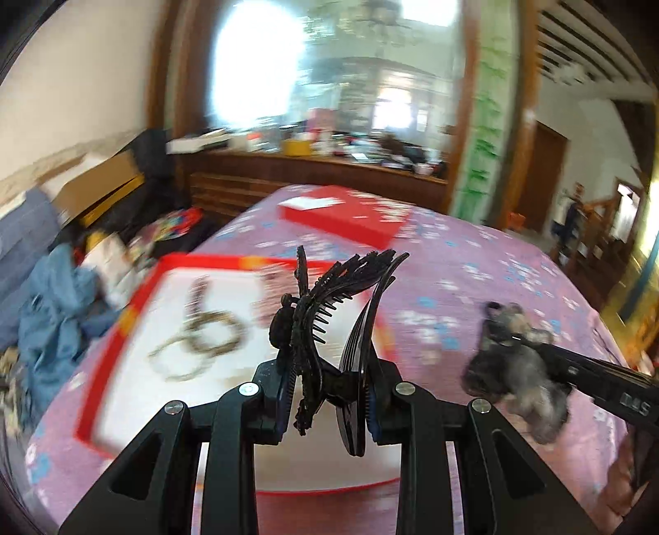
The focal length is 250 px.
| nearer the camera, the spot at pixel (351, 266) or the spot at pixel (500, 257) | The spot at pixel (351, 266). |
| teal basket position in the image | Not in the image. |
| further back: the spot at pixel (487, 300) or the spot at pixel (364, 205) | The spot at pixel (364, 205). |
